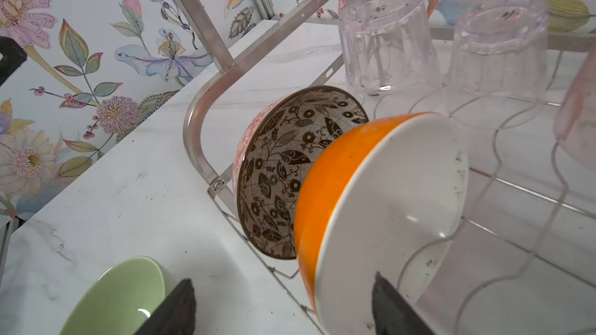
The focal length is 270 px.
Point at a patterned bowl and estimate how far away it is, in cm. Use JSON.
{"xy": [300, 124], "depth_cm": 22.2}
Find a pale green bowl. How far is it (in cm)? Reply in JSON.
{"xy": [126, 295], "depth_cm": 26.0}
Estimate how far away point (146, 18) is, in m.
0.608
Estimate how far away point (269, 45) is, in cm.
24.0
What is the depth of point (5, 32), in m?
0.484
